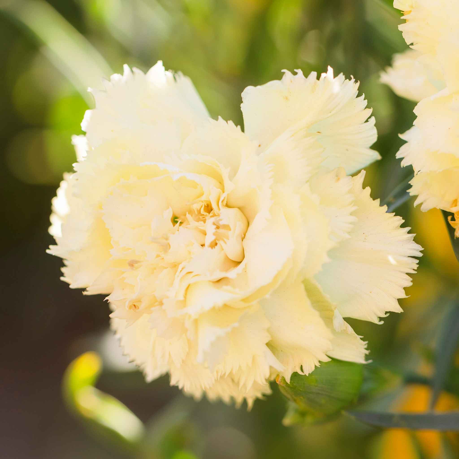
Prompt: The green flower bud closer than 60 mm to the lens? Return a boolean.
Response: false

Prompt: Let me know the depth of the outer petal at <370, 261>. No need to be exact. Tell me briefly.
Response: Estimated at 115 mm.

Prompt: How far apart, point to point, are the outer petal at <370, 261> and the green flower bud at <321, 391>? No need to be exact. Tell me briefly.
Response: Straight line: 25 mm.

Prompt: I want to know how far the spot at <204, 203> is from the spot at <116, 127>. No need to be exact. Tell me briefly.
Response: Roughly 20 mm in a straight line.

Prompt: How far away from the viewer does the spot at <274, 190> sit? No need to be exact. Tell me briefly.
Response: Looks like 114 mm.

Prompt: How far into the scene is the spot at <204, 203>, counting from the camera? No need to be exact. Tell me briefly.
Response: 122 mm or so.

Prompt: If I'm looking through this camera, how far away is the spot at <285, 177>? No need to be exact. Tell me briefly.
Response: Maybe 115 mm.

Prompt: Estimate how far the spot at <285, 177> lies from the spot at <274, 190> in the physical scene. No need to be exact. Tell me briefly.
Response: Roughly 3 mm.

